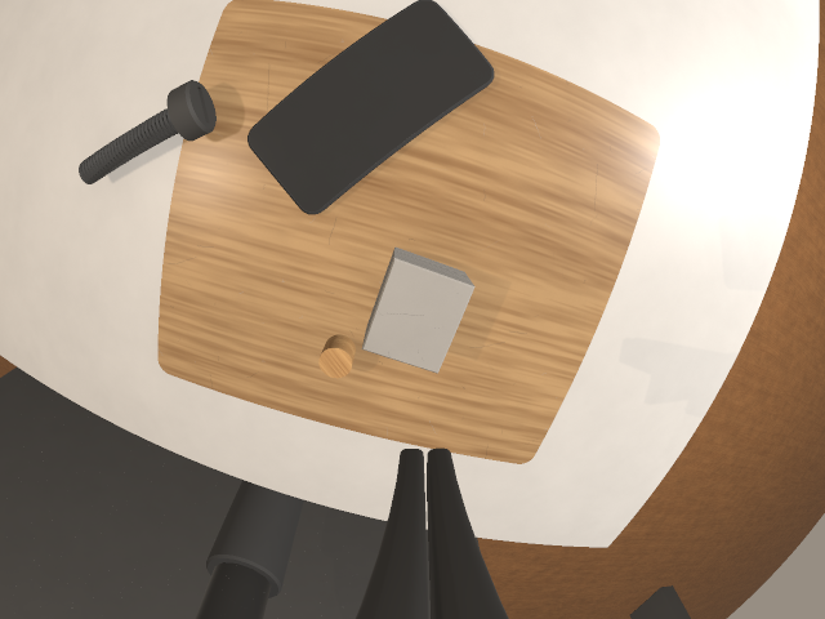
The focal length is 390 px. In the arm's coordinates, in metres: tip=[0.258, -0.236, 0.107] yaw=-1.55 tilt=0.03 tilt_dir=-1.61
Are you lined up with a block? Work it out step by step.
Block: at (417, 311)
Spot straight below the gripper: (411, 312)
Gap right in the picture ≈ 0.003 m
Gap up in the picture ≈ 0.001 m
Picture right, in the arm's axes = (cos(yaw), sin(yaw)) = (cos(-1.55), sin(-1.55)) = (0.021, -1.000)
Picture up, in the arm's axes = (-sin(yaw), cos(yaw)) = (1.000, 0.021)
Move = gap right · picture right + gap up · picture up = 0.003 · (0.021, -1.000) + 0.001 · (1.000, 0.021) = (0.001, -0.003) m
Goal = tip + move = (0.258, -0.236) + (0.001, -0.003) = (0.259, -0.239) m
Distance to move = √(0.001² + (-0.003)²) = 0.003 m
Lined up (within 0.02 m)? 0.003 < 0.02, so yes
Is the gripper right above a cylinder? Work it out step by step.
Cylinder: at (338, 356)
Spot straight below the gripper: (411, 312)
Gap right in the picture ≈ -0.047 m
Gap up in the picture ≈ -0.036 m
Picture right, in the arm's axes = (cos(yaw), sin(yaw)) = (cos(-1.55), sin(-1.55)) = (0.021, -1.000)
Picture up, in the arm's axes = (-sin(yaw), cos(yaw)) = (1.000, 0.021)
Move = gap right · picture right + gap up · picture up = -0.047 · (0.021, -1.000) + (-0.036) · (1.000, 0.021) = (-0.037, 0.046) m
Goal = tip + move = (0.258, -0.236) + (-0.037, 0.046) = (0.221, -0.190) m
Distance to move = √((-0.037)² + 0.046²) = 0.059 m
Lined up (within 0.02 m)? 0.059 ≥ 0.02, so no
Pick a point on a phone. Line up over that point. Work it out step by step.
Phone: at (369, 105)
Spot straight below the gripper: (411, 312)
Gap right in the picture ≈ -0.025 m
Gap up in the picture ≈ 0.122 m
Picture right, in the arm's axes = (cos(yaw), sin(yaw)) = (cos(-1.55), sin(-1.55)) = (0.021, -1.000)
Picture up, in the arm's axes = (-sin(yaw), cos(yaw)) = (1.000, 0.021)
Move = gap right · picture right + gap up · picture up = -0.025 · (0.021, -1.000) + 0.122 · (1.000, 0.021) = (0.121, 0.028) m
Goal = tip + move = (0.258, -0.236) + (0.121, 0.028) = (0.379, -0.208) m
Distance to move = √(0.121² + 0.028²) = 0.124 m
Lined up before moving (within 0.02 m)? 0.124 ≥ 0.02, so no
